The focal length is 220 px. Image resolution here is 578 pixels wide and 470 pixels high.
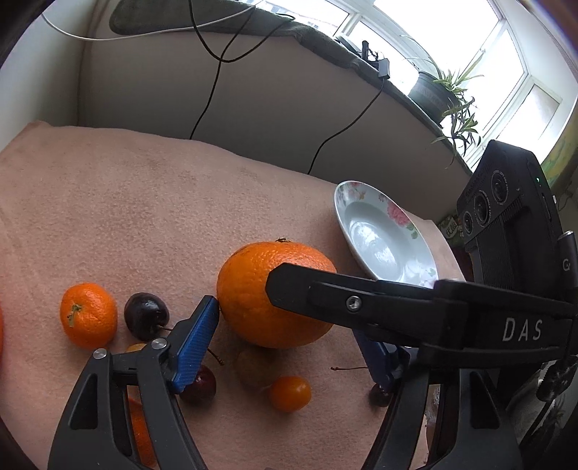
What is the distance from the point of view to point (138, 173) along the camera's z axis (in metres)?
0.165

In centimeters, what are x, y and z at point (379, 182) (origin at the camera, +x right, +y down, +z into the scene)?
(24.7, -14.9, 52.9)

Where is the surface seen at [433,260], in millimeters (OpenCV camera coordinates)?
(211, 30, 262)

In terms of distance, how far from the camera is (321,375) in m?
0.136

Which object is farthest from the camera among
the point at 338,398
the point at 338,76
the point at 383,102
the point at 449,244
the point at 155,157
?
the point at 449,244

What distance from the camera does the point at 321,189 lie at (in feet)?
0.963

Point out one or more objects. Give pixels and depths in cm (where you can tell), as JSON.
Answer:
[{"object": "mandarin", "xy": [88, 314]}, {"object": "floral plate", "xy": [382, 231], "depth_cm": 28.8}, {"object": "small orange fruit", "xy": [289, 394], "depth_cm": 10.0}, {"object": "brownish fruit", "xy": [253, 365], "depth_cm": 10.6}, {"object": "large orange", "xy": [253, 300], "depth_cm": 9.9}]

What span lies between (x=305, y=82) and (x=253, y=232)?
0.289 meters

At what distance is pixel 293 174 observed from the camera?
0.283 meters

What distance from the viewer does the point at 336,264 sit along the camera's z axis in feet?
0.704

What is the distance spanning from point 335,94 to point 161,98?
30.4 cm

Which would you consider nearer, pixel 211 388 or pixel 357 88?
pixel 211 388

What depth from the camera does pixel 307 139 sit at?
1.300 ft

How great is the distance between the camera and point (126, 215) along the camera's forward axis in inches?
5.46

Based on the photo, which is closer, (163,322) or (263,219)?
(163,322)

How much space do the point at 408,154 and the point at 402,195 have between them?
15.6 cm

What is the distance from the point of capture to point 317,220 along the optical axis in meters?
0.245

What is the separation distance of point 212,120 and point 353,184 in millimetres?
259
